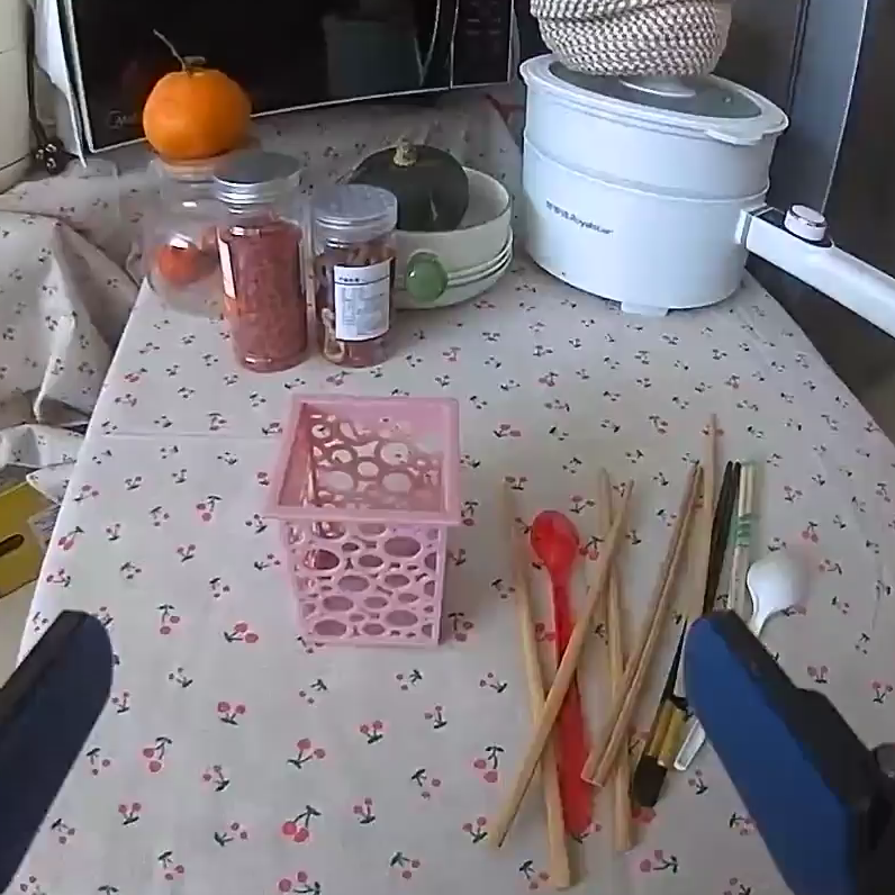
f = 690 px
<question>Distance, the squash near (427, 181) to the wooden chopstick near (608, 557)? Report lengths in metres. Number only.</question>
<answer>0.321</answer>
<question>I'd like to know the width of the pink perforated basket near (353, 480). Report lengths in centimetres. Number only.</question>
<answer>7.0</answer>
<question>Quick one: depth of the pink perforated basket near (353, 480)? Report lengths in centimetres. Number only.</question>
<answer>34.5</answer>
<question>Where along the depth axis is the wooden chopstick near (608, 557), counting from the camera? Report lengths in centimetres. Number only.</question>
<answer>35.8</answer>
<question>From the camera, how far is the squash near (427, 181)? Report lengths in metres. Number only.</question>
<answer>0.520</answer>
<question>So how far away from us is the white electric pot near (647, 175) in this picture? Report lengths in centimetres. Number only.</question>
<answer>46.7</answer>
